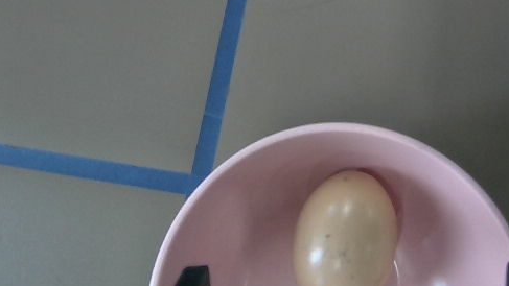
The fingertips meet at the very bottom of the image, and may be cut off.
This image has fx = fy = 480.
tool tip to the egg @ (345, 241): 3.2 centimeters
